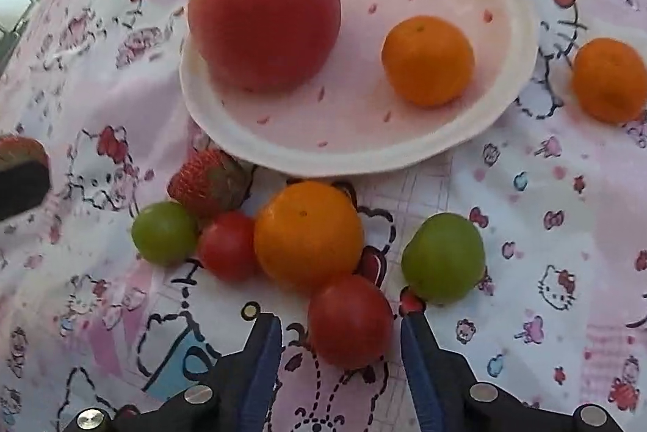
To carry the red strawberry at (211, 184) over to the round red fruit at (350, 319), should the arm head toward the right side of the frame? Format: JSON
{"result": "yes"}

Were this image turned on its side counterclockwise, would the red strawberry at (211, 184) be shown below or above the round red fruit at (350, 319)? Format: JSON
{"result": "below"}

